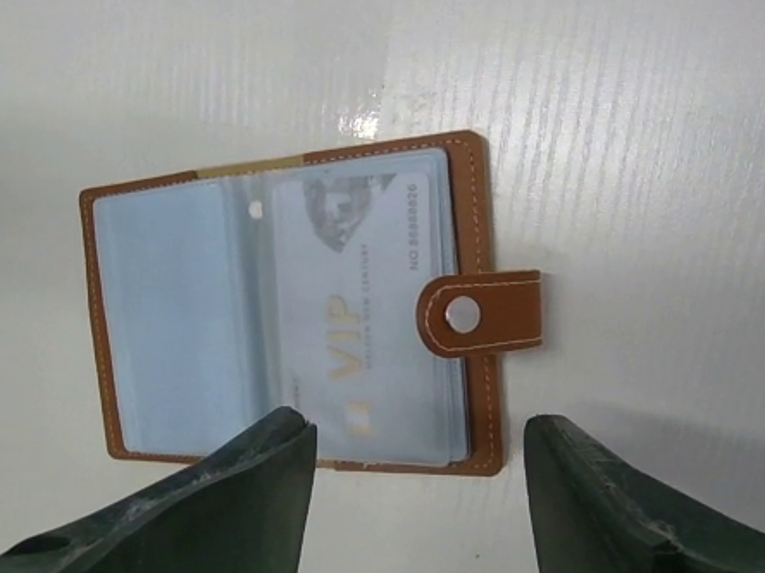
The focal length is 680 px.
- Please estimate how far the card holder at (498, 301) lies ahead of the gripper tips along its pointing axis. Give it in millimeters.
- Approx. 44mm
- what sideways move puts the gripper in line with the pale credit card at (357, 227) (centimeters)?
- 2.0cm to the left
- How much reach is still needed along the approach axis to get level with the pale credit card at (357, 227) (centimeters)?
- Approx. 8.3cm
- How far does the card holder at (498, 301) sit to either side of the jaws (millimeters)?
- 21mm to the right
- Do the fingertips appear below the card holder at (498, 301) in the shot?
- Yes
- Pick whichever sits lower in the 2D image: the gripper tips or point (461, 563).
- Point (461, 563)
